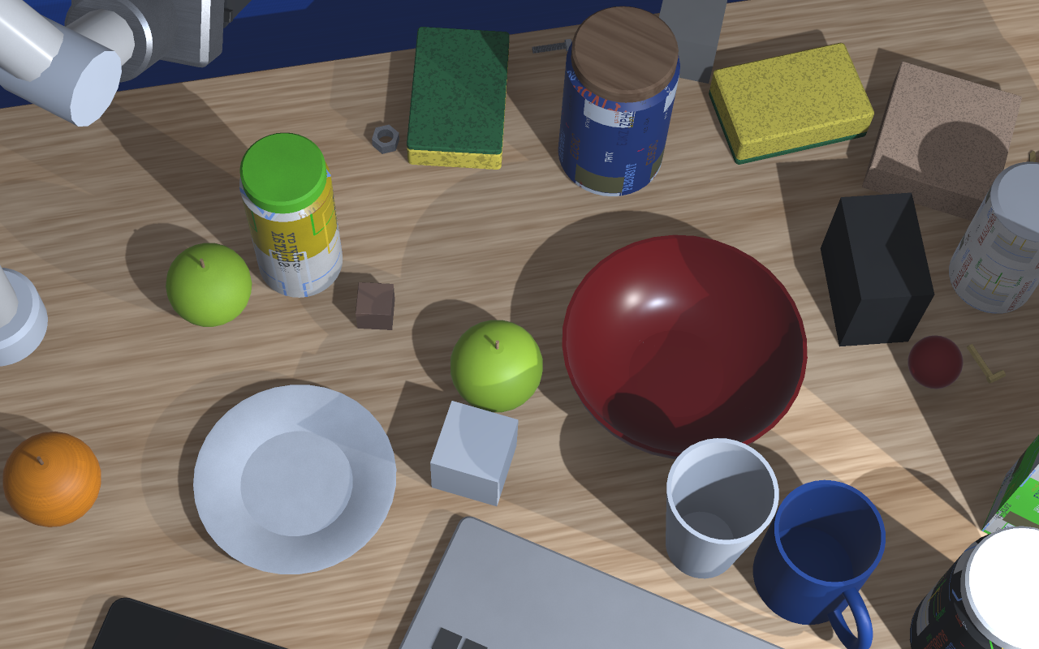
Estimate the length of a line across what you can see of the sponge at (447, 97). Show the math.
Physical size ≈ 7.5 cm
Edges: (411, 95), (505, 101)
Size in the image = sqrt((505 - 411)^2 + (101 - 95)^2) = 94 px
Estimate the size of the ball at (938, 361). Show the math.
Physical size ≈ 3.8 cm
Edges: (908, 361), (962, 361)
Size in the image = 962 - 908 = 54 px
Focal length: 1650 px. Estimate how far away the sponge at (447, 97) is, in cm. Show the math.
Depth = focal length * physical size / size in the image = 1650 * 7.5 / 94 = 131.6 cm
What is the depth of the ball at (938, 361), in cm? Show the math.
Depth = focal length * physical size / size in the image = 1650 * 3.8 / 54 = 116.1 cm
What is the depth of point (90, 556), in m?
1.161
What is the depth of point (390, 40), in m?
1.588
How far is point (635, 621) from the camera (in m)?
1.139
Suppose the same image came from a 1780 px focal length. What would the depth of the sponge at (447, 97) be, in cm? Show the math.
Depth = focal length * physical size / size in the image = 1780 * 7.5 / 94 = 142.0 cm
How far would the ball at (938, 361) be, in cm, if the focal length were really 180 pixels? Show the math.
Depth = focal length * physical size / size in the image = 180 * 3.8 / 54 = 12.7 cm
